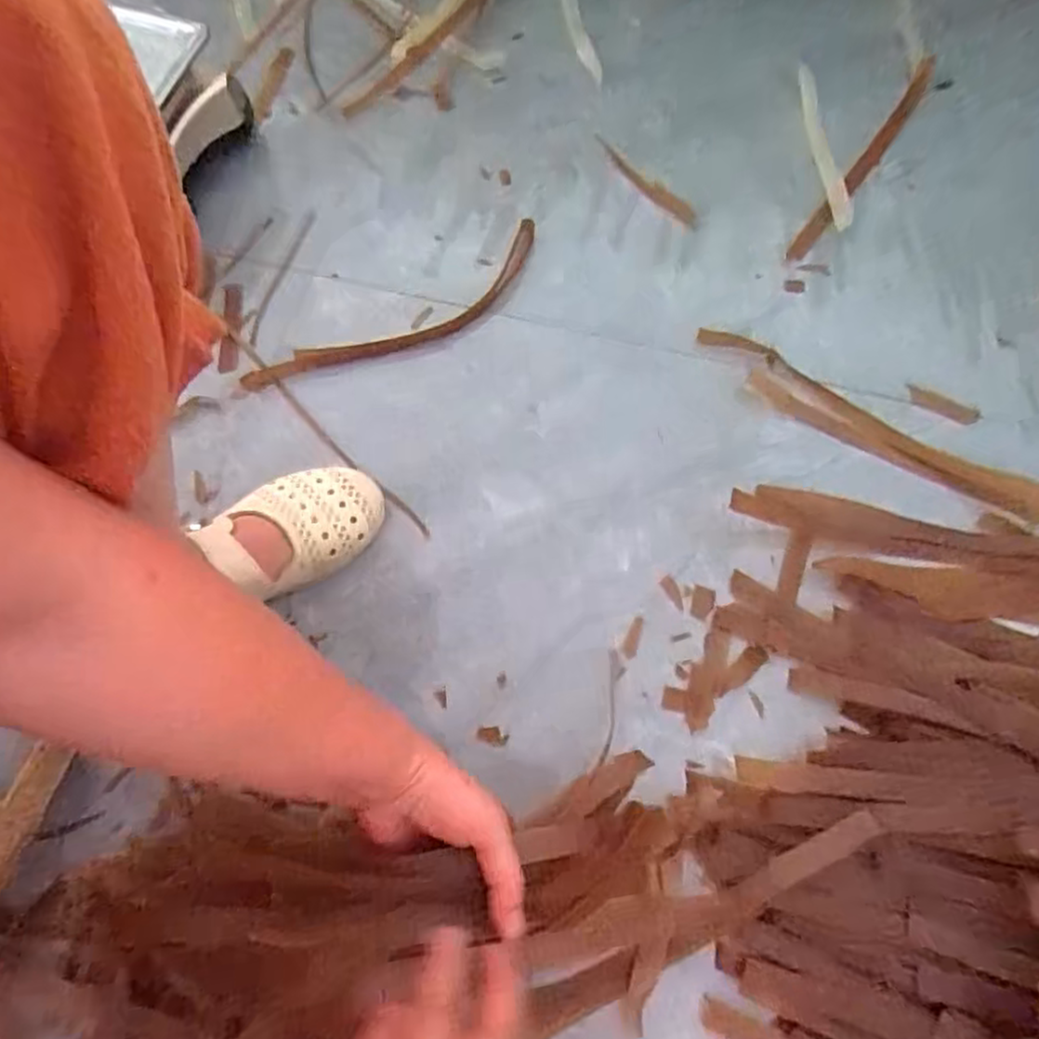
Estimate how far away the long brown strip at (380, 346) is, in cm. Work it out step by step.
Endpoints: (247, 390), (534, 229)
Physical size ≈ 30.0 cm
Apparent size = √((534 − 247)² + (390 − 229)²) = 329 px
Focal length ≈ 710 px
Depth = focal length × physical size / apparent size = 710 × 30.0 / 329 = 64.7 cm
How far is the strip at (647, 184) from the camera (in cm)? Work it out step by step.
Endpoints: (604, 152), (697, 221)
Physical size ≈ 11.0 cm
Apparent size = √((697 − 604)² + (221 − 152)²) = 116 px
Depth = focal length × physical size / apparent size = 710 × 11.0 / 116 = 67.3 cm
